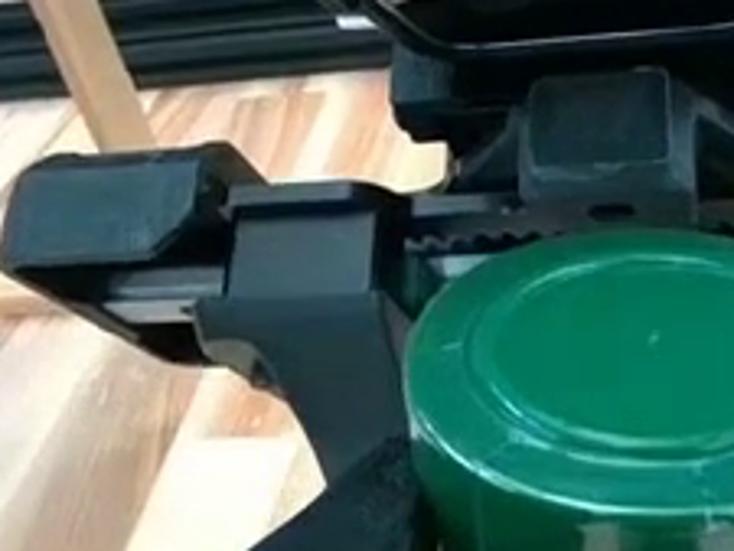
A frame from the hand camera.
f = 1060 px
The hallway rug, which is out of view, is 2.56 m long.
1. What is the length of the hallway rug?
The hallway rug is 2.56 m long.
2. What depth would a depth sensor at the camera report for the point at column 660, row 409 (cm)?
It's about 8.3 centimetres away.
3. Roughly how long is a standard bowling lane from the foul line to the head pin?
About 18 metres (60 feet).
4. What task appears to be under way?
The gripper seems to be grasping or handling a round green object.
5. depth of the point at column 654, row 529
Report lengths in cm.
Around 7.6 centimetres.
6. For the log: distance between the point at column 660, row 409 and the point at column 579, row 57 (cm)?
5.9 centimetres
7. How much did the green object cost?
The photo can't show that.
8. Depth reading at the point at column 337, row 425 (cm)?
About 14.9 centimetres from the camera.
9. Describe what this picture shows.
A black mechanical gripper is next to a glossy green cylindrical object, above a wood-patterned surface.
